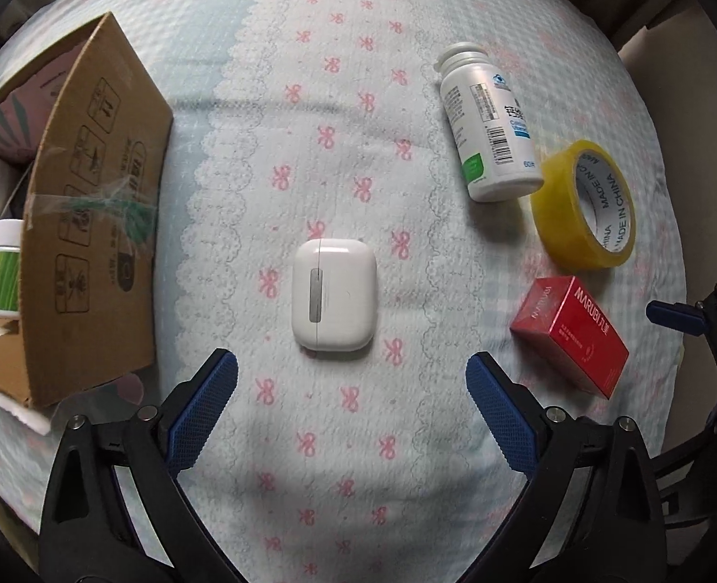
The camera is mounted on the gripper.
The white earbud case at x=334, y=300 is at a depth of 6 inches.
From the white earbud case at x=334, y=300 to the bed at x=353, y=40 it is 7 inches.
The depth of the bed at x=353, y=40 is 6 inches.
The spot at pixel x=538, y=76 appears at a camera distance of 7 inches.
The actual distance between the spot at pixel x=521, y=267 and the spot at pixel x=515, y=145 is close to 3 inches.
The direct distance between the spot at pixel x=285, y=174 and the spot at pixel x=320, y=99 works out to 2 inches.
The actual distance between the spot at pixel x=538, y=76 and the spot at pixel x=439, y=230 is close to 8 inches.
